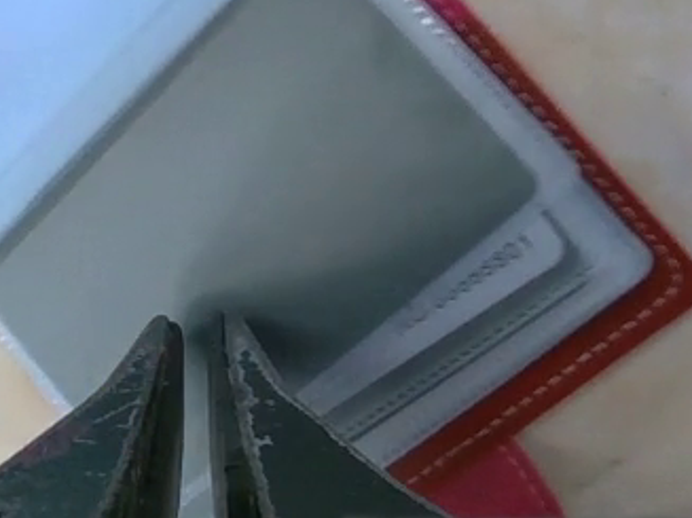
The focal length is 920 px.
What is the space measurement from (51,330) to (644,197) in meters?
0.102

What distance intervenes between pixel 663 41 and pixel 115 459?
10.6 centimetres

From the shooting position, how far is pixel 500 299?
0.146 meters

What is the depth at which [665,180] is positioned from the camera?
0.496 ft

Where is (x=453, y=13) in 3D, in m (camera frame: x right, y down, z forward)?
(0.017, -0.039, 0.148)

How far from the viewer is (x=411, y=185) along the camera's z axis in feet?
0.472

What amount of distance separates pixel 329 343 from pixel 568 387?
0.041 metres

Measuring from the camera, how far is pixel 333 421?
0.506 feet

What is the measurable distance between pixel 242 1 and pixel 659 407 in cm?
9.5

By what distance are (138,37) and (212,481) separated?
75mm

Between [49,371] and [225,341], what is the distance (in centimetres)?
4.4

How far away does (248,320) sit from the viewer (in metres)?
0.152

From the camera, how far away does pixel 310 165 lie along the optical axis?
146 millimetres

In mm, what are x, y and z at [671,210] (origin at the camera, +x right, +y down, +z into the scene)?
(51, -8, 152)

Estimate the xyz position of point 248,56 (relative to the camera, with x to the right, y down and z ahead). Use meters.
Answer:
(-0.016, -0.032, 0.144)

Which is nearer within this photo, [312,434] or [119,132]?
[312,434]

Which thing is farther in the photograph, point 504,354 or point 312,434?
point 504,354

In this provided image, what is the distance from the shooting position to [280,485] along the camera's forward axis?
8.3 centimetres

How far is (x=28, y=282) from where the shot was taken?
158 millimetres

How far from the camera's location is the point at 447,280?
146 millimetres
